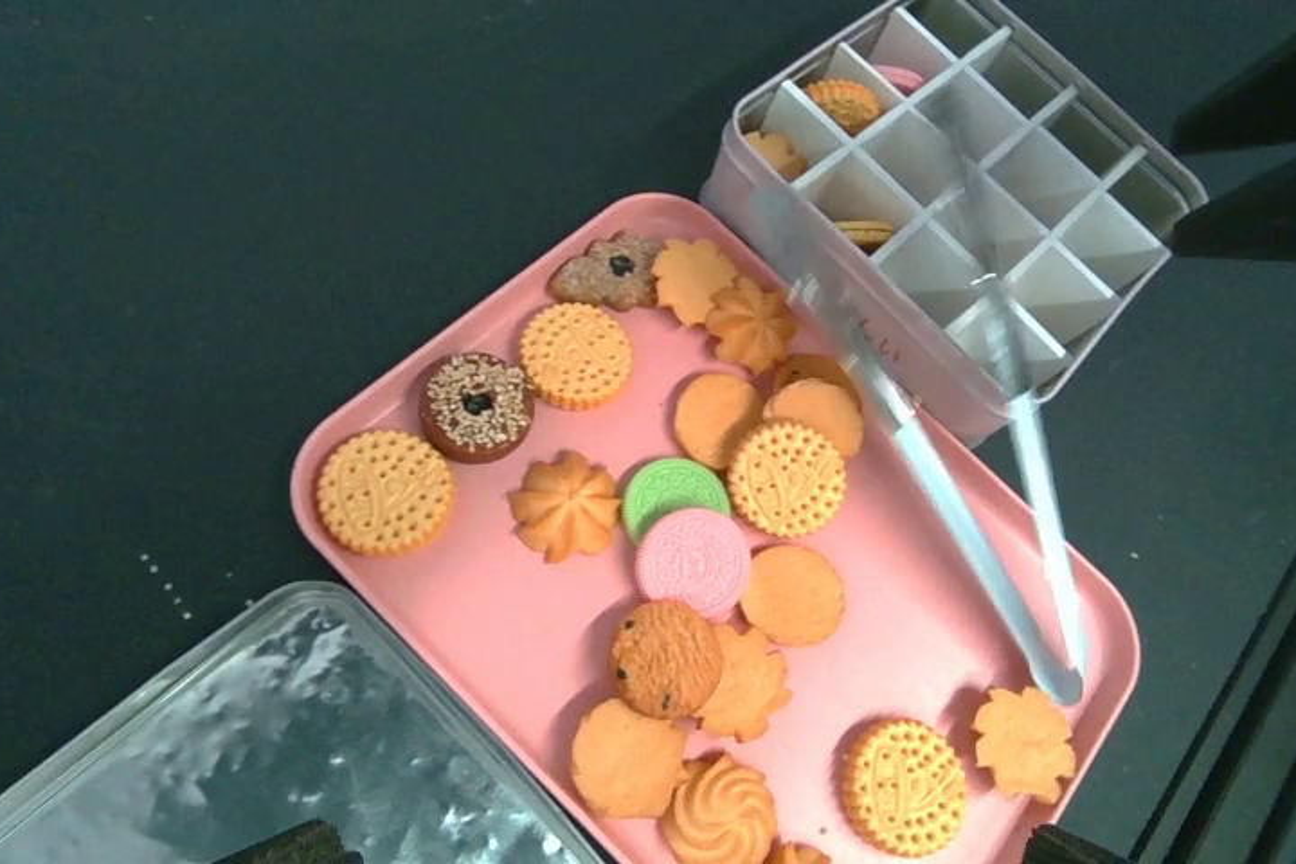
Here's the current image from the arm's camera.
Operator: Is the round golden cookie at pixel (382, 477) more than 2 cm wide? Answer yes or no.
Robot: yes
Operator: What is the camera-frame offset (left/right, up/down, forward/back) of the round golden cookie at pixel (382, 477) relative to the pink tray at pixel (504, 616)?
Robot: left by 5 cm; up by 5 cm; back by 0 cm
